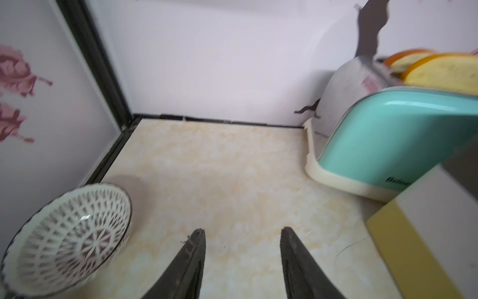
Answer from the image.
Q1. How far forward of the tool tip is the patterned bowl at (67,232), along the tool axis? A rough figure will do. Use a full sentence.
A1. Ignoring sideways offset, the patterned bowl at (67,232) is ahead of the fingertips along the tool axis by 8 centimetres.

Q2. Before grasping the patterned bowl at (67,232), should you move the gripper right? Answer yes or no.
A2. no

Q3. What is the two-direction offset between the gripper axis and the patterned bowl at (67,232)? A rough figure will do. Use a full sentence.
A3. The in-plane displacement from the gripper axis to the patterned bowl at (67,232) amounts to 23 centimetres left and 11 centimetres down.

